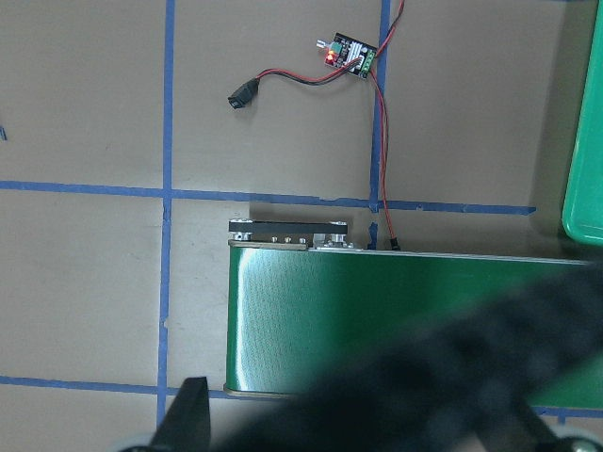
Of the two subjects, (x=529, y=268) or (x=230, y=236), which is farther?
(x=230, y=236)

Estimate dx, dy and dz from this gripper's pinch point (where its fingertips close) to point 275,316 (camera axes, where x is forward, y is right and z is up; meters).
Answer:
(0.278, -0.041, -0.032)

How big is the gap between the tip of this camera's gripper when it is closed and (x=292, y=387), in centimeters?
30.4

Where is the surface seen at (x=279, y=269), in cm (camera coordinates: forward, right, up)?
(43.5, -2.5, -4.2)

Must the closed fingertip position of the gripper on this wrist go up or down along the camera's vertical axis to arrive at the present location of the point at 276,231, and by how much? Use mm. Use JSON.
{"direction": "up", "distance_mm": 54}

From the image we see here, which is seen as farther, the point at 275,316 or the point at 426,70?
the point at 426,70

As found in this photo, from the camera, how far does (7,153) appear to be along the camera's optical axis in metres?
0.508

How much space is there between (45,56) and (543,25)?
561 mm

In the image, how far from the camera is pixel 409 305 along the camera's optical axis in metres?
0.434

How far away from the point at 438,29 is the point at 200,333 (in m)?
0.442

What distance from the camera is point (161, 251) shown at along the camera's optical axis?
51.3cm

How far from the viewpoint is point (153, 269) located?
0.515 metres

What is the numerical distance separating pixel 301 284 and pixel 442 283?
5.50 inches

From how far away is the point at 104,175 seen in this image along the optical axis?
507mm

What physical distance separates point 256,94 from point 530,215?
34.1 centimetres

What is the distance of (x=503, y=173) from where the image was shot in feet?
1.628

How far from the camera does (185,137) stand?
50.1 centimetres

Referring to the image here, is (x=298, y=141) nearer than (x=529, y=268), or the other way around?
(x=529, y=268)

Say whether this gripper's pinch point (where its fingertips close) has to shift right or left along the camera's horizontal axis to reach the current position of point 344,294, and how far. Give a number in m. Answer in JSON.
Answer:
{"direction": "right", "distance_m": 0.028}

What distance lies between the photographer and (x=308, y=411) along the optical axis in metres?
0.170

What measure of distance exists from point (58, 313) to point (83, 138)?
0.687 feet

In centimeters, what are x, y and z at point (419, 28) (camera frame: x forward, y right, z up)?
(48.5, 12.8, 22.1)

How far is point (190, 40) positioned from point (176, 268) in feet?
0.859

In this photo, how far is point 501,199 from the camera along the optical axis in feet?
1.636

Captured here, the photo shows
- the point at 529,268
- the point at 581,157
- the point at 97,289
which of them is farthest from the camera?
the point at 97,289

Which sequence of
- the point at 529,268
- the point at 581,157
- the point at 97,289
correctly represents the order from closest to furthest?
1. the point at 529,268
2. the point at 581,157
3. the point at 97,289

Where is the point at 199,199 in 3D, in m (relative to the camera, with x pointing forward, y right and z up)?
(0.507, -0.122, 0.033)
